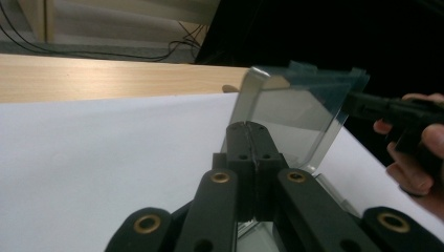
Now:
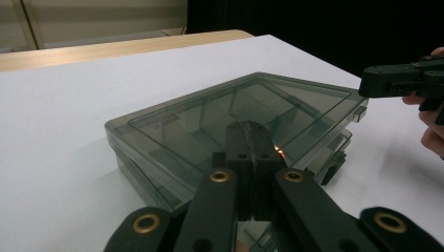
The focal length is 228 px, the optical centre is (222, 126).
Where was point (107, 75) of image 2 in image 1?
[167, 123]
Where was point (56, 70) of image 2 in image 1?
[116, 107]
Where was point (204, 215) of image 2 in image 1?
on the gripper
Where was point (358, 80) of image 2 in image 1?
[379, 167]
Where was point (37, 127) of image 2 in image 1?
[104, 198]
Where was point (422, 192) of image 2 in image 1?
out of view
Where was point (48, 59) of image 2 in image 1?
[98, 75]
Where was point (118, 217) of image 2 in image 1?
out of view
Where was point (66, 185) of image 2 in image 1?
out of view
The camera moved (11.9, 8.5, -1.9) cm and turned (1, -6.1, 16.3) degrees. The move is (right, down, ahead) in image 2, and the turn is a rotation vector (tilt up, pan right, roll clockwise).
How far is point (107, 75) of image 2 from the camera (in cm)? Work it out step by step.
Same point in image 1: (167, 123)
Lens distortion: small
With the camera's turn undone = (167, 123) rotated by (-1, 6.1, -16.3) degrees = (194, 139)
Parallax in x = 194 - 107 = 87 px
Pixels from centre = 194 - 222 = -28 px
Depth = (focal length * move right - pixels from centre * move ahead) / parallax = (228 * 11.9 - (-28) * (-1.9)) / 87 = (2713.2 - 53.2) / 87 = 2660 / 87 = 30.6 cm
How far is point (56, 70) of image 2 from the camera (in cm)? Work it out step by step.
Same point in image 1: (116, 107)
Lens distortion: small
With the camera's turn undone = (116, 107) rotated by (-1, 6.1, -16.3) degrees = (144, 138)
Parallax in x = 144 - 56 = 88 px
Pixels from centre = 144 - 222 = -78 px
Depth = (focal length * move right - pixels from centre * move ahead) / parallax = (228 * 11.9 - (-78) * (-1.9)) / 88 = (2713.2 - 148.2) / 88 = 2565 / 88 = 29.1 cm
